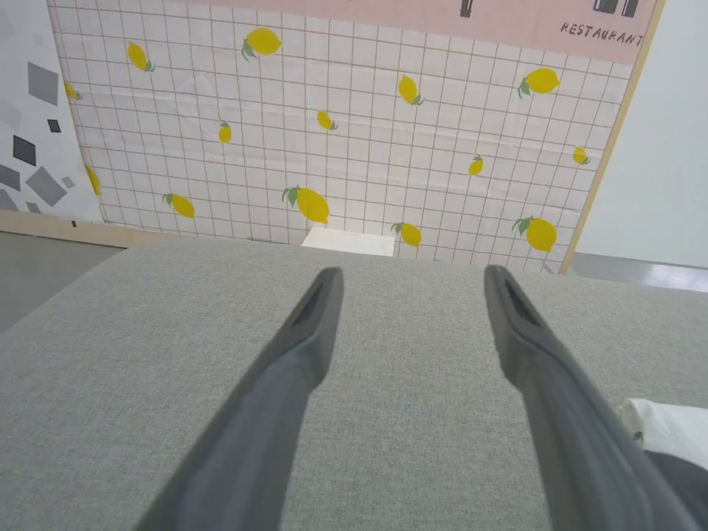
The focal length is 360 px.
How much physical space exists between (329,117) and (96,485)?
776 mm

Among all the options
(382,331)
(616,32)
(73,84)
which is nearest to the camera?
(382,331)

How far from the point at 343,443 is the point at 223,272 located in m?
0.231

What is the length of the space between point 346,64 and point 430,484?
0.792 metres

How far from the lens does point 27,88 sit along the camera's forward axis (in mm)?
889

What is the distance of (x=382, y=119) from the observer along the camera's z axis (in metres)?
0.808

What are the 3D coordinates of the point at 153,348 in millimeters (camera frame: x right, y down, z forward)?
(-149, 62, 288)

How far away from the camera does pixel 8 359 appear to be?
10.85 inches

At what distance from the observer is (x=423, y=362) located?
276 millimetres

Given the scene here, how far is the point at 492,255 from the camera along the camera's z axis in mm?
932

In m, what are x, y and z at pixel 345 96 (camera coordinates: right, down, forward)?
(-0.019, -0.375, 0.798)

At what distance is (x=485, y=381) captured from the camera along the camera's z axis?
25.9 cm

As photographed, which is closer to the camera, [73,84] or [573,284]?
[573,284]

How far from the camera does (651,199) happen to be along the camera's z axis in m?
0.958

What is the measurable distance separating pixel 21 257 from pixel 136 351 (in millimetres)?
1058

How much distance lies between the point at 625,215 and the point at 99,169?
147.8 cm

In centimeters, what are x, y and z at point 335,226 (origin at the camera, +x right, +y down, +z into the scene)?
(-4.8, -10.5, 96.7)

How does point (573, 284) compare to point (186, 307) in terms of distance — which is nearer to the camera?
point (186, 307)

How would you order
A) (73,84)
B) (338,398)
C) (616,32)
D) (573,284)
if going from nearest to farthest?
(338,398), (573,284), (616,32), (73,84)

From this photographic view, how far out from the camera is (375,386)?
256 mm

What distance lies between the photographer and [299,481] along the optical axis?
20.0cm

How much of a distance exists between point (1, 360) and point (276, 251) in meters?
0.242

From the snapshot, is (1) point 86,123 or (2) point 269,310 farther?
(1) point 86,123
